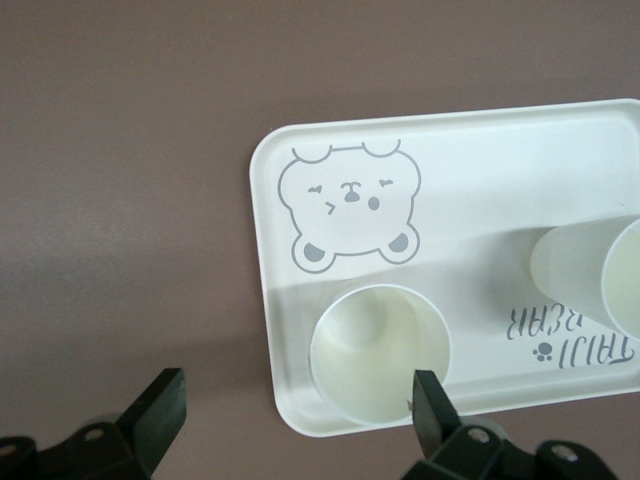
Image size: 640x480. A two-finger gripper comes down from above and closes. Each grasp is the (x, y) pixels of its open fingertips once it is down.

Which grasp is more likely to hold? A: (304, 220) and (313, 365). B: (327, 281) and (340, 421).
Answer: B

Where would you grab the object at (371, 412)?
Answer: [[320, 291], [412, 403]]

